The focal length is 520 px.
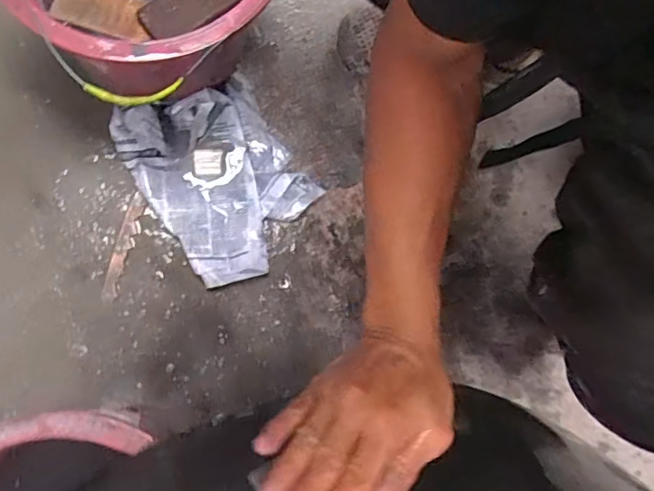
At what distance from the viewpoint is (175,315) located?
58.8 cm

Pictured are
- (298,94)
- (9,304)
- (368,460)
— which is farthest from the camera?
(298,94)

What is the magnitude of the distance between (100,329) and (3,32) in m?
0.390

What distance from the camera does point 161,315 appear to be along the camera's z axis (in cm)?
58.5

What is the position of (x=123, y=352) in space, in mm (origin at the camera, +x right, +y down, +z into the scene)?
(-233, 120, 571)

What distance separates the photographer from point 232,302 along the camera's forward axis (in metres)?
0.605

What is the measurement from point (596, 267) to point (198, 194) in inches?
15.70

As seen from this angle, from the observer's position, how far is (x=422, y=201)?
0.391 meters

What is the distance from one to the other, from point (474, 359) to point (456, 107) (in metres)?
0.378

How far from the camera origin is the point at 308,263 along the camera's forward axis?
629mm

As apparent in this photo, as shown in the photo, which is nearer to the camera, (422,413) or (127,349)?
(422,413)

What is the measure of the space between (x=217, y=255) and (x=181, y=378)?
5.66 inches

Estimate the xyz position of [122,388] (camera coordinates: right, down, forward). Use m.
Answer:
(-0.230, 0.159, 0.565)

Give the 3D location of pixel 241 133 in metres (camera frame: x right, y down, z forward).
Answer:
(-0.108, -0.138, 0.624)

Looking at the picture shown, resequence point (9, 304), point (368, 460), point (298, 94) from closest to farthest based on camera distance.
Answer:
point (368, 460), point (9, 304), point (298, 94)

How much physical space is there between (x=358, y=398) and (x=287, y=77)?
43.3 centimetres

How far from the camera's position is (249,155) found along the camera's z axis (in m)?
0.622

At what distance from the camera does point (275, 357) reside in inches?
24.22

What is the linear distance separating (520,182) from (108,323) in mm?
530

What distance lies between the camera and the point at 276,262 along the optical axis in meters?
0.619

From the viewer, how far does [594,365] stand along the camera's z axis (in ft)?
1.139

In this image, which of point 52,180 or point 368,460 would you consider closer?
point 368,460
